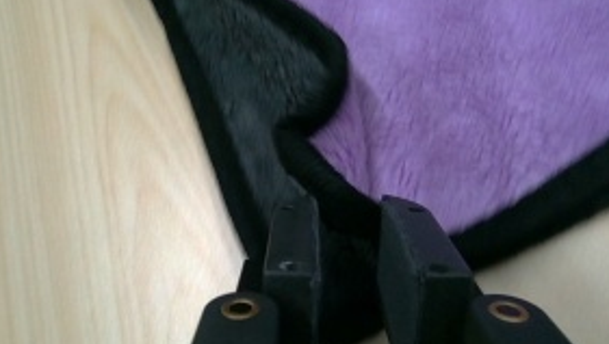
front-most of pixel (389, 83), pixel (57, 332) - pixel (57, 332)
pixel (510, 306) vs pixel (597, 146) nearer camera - pixel (510, 306)
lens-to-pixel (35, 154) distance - 16.4 centimeters
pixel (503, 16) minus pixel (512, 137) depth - 2.1 centimeters
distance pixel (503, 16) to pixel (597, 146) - 5.3 centimeters
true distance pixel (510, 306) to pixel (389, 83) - 9.6 centimeters
